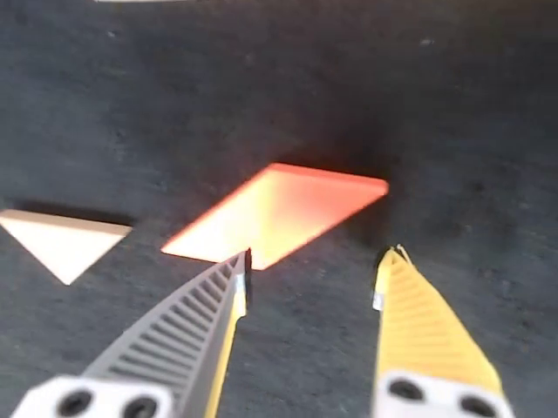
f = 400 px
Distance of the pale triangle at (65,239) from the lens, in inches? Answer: ~5.8 inches
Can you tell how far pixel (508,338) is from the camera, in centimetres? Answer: ~13.5 centimetres
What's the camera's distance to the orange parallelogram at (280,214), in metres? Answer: ~0.132 metres
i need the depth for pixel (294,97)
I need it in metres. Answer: ~0.118 metres
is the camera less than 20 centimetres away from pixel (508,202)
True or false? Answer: true
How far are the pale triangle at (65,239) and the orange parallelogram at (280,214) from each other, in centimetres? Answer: ~8.1 centimetres
